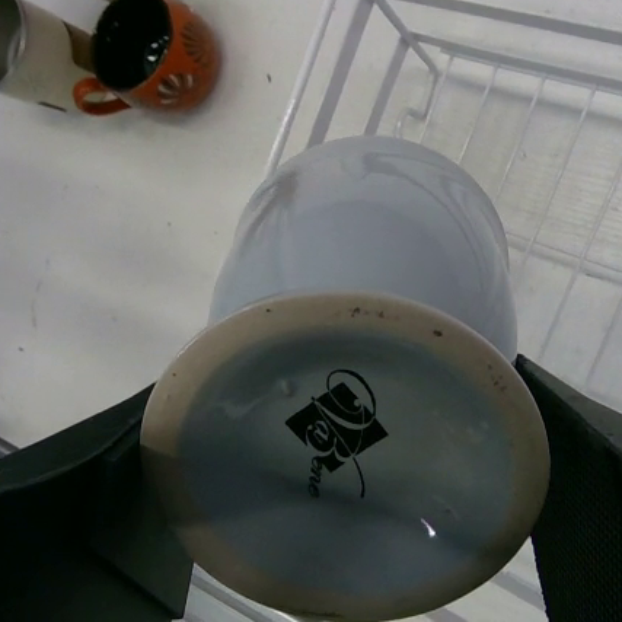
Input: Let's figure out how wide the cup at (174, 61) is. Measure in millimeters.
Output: 88 mm
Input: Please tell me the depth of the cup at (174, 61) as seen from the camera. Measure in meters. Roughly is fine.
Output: Estimated at 0.38 m.
